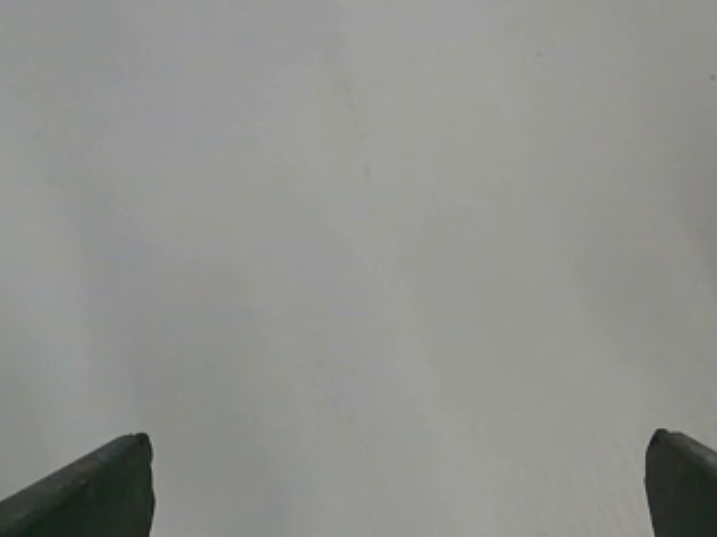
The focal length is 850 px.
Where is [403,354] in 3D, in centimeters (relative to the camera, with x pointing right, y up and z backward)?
(1.8, -3.4, -33.4)

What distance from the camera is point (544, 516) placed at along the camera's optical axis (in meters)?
0.314

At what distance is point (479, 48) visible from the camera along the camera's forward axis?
35.9cm

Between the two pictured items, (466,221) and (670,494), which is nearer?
(670,494)

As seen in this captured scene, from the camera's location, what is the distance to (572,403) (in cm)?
32.2

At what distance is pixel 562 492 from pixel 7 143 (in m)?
0.271

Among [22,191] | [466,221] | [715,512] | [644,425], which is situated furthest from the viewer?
[22,191]

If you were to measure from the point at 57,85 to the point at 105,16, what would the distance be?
36mm

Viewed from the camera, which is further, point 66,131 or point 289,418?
point 66,131

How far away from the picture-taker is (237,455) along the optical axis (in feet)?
1.089

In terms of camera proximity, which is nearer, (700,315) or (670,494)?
(670,494)

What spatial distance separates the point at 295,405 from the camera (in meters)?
0.334

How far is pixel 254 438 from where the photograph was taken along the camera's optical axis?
0.333 metres

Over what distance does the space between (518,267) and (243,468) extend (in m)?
0.135

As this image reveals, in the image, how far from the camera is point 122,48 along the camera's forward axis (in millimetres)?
377

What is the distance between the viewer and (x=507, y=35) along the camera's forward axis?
14.15 inches

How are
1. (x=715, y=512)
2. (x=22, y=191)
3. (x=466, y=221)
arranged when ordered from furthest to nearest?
(x=22, y=191), (x=466, y=221), (x=715, y=512)

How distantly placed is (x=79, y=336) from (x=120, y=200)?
5.9 cm

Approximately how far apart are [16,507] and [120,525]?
0.026 metres

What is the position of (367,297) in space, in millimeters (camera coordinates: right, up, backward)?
(4, -12, -341)

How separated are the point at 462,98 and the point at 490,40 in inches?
1.11

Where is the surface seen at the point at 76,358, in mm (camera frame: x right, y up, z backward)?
(-114, -37, -348)

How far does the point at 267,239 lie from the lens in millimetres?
351
